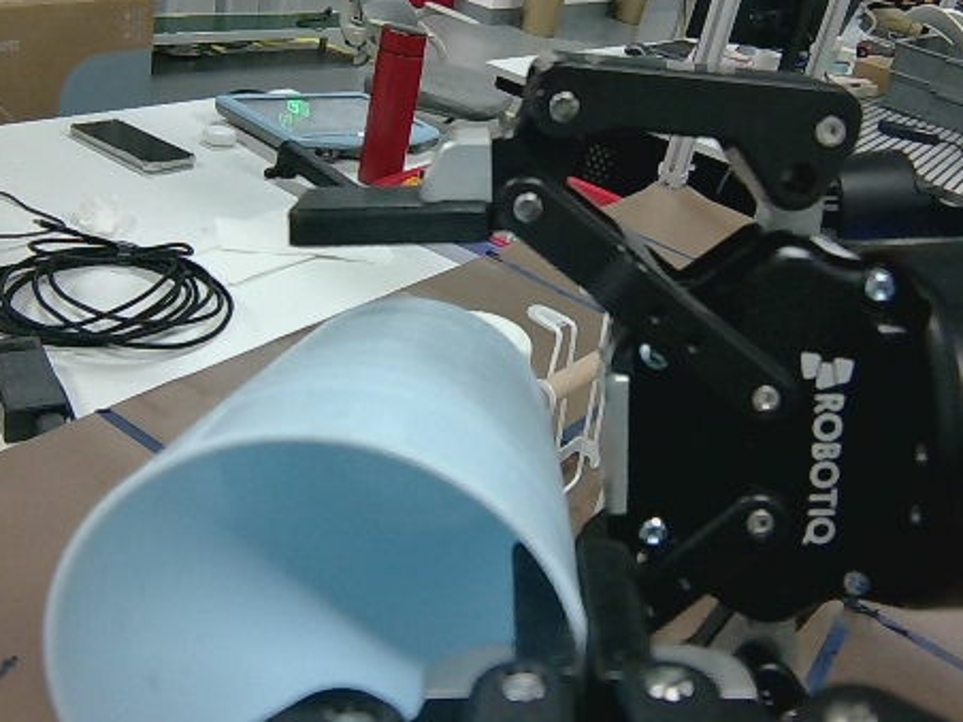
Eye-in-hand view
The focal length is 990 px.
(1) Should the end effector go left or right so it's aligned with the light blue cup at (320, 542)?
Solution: left
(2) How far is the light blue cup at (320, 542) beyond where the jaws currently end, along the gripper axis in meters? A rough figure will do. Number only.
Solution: 0.03
